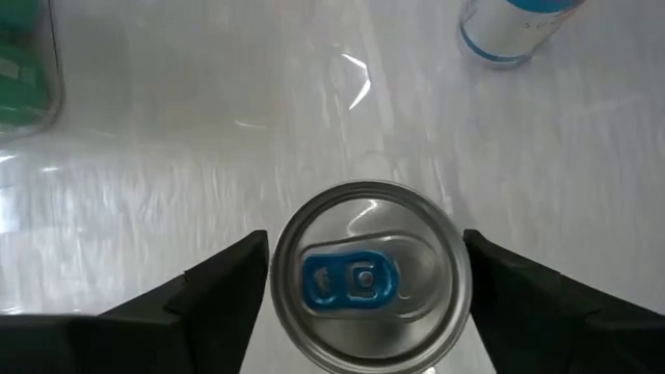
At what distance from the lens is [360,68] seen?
22.9 cm

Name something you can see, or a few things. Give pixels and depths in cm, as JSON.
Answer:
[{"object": "silver can", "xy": [363, 275], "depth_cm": 9.0}]

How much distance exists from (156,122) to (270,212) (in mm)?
110

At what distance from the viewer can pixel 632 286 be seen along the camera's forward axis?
0.202 m

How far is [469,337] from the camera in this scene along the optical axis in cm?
21.2

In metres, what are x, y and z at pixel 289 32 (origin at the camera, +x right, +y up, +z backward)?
(-0.032, 0.111, -0.236)

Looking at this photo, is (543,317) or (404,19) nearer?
(543,317)

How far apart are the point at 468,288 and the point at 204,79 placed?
22.8 cm

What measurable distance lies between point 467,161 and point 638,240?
0.112 m

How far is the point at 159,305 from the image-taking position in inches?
2.38

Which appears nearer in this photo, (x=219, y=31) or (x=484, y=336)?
(x=484, y=336)

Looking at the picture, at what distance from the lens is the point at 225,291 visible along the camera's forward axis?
0.238 ft

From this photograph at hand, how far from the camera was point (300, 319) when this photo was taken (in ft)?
0.294

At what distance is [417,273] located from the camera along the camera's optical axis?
0.292ft

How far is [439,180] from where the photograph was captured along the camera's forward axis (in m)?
0.219

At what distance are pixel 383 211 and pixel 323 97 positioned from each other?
0.156 meters

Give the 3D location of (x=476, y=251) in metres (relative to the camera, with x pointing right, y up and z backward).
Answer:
(0.039, -0.017, -0.091)

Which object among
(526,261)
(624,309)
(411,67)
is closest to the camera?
(624,309)
